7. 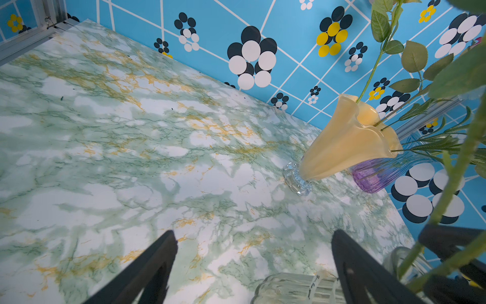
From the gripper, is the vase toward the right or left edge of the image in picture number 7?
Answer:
Right.
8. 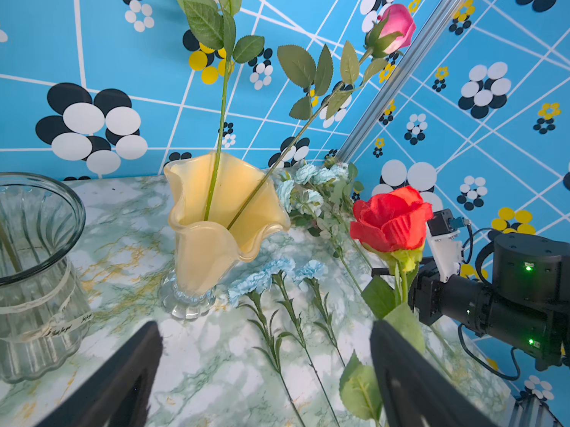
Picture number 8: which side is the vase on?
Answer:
Left.
